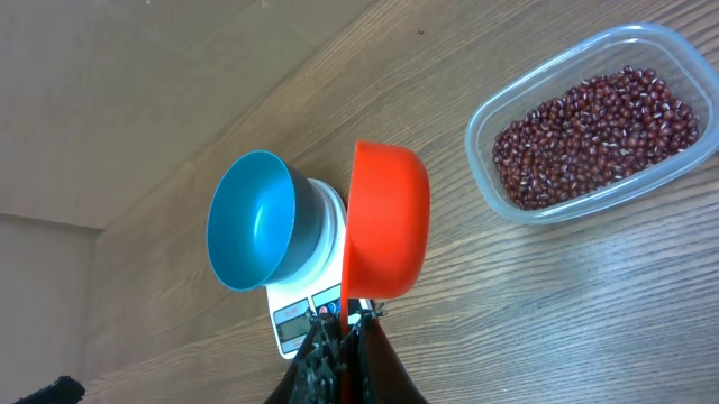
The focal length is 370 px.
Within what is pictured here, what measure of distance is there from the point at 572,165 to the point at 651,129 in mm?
55

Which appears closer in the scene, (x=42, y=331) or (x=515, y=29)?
(x=515, y=29)

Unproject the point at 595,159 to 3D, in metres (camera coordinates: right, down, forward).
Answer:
(0.181, -0.030, 0.273)

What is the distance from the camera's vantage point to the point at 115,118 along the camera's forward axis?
0.629 m

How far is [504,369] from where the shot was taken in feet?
1.061

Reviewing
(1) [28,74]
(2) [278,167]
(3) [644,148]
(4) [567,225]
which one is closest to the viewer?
(3) [644,148]

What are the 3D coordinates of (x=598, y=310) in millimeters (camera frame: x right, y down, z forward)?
(195, 89, 291)

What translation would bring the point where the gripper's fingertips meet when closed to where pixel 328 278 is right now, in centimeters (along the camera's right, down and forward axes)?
(-3.3, 6.0, 34.4)

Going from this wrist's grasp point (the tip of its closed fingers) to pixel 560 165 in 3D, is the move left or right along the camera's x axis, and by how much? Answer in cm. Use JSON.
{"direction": "right", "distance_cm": 16.3}

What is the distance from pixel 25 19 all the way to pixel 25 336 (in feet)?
2.409

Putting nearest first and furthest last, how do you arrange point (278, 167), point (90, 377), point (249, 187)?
1. point (278, 167)
2. point (249, 187)
3. point (90, 377)

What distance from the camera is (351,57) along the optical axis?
532 millimetres

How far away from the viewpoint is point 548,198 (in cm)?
28.9

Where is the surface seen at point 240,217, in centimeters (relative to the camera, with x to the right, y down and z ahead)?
(-15.7, 2.3, 49.7)

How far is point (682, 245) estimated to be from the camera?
26.9cm

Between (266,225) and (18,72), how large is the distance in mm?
423

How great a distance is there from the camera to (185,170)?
0.767m

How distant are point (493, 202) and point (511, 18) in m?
0.233

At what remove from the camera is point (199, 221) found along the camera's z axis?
0.688 metres

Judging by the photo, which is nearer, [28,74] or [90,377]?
[28,74]

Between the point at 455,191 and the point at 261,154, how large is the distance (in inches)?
9.04

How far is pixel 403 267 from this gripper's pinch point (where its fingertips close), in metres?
0.021

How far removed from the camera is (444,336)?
1.191 feet

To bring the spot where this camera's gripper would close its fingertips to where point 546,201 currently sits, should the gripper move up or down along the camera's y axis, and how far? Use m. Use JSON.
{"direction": "up", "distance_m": 0.034}

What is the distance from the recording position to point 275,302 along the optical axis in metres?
0.484

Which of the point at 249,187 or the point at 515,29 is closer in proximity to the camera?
the point at 515,29

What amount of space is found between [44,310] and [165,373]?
46.1 cm
